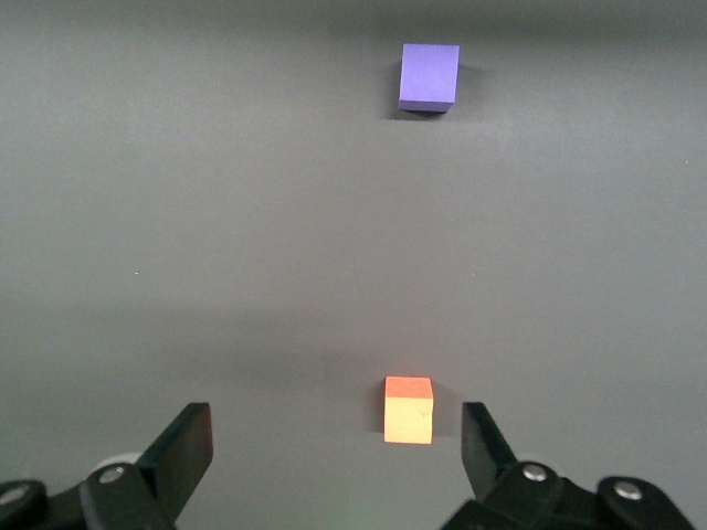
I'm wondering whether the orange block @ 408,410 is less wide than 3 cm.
No.
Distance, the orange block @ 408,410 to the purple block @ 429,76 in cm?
Around 40.0 cm.
